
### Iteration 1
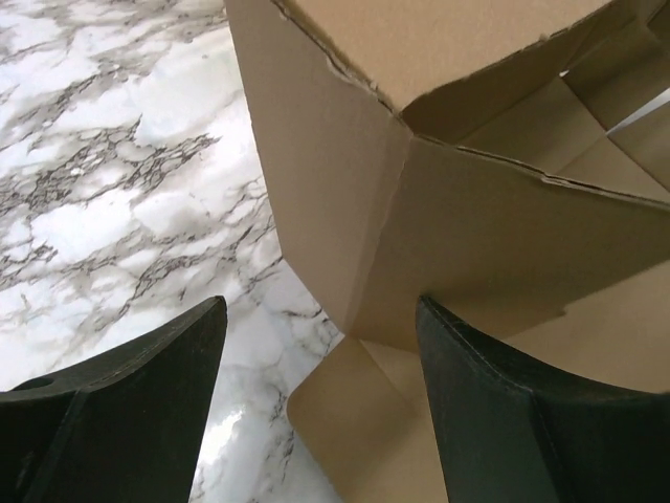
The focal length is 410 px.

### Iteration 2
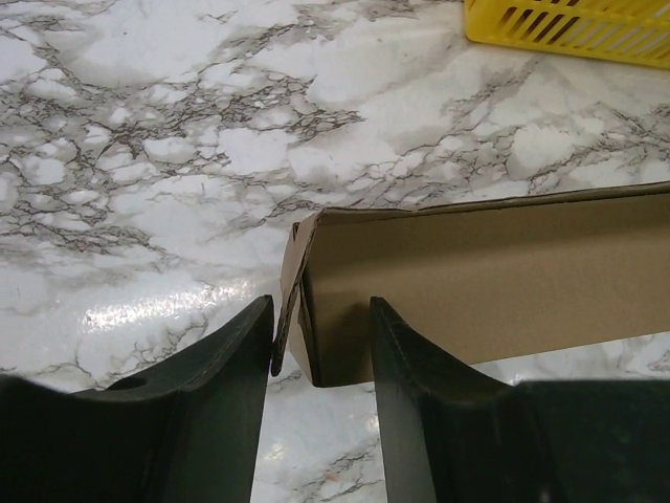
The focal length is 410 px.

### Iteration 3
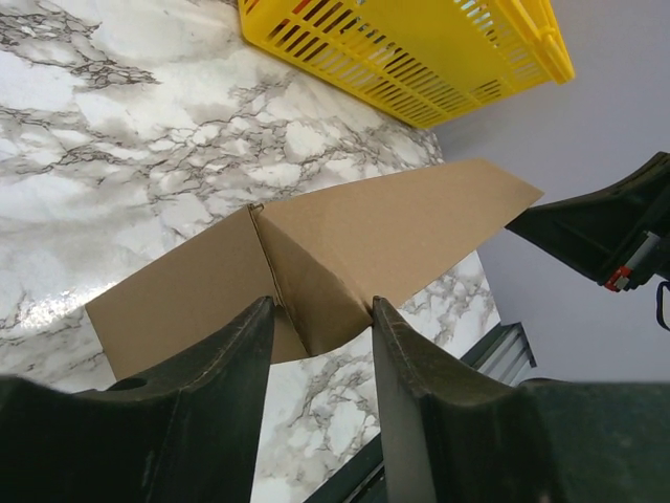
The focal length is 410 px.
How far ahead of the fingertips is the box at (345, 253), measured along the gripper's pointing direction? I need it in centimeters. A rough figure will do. Depth-wise, along the approach, the box at (345, 253) lies in front of the fingers by 2 centimetres.
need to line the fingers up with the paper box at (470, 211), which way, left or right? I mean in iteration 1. For alignment with the paper box at (470, 211), the direction of travel is right.
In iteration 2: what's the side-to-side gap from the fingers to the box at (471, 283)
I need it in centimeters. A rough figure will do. The off-center distance of the box at (471, 283) from the gripper centerline is 6 centimetres right.
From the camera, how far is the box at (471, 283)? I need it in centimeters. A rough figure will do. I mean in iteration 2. The image puts the box at (471, 283) at a depth of 16 centimetres.
